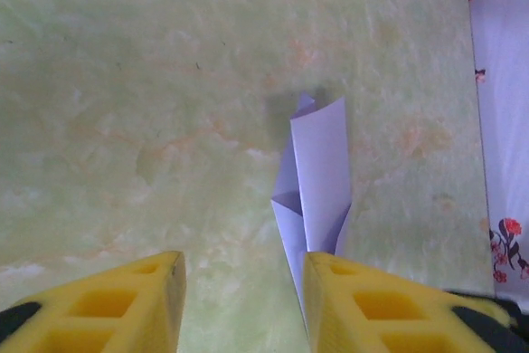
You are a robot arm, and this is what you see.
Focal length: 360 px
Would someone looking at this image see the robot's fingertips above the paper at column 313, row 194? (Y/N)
N
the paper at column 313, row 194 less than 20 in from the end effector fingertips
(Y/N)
Y
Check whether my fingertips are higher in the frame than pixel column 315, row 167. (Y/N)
N
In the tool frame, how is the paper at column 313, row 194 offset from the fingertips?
right: 2.1 in, then down: 4.0 in, then forward: 6.0 in
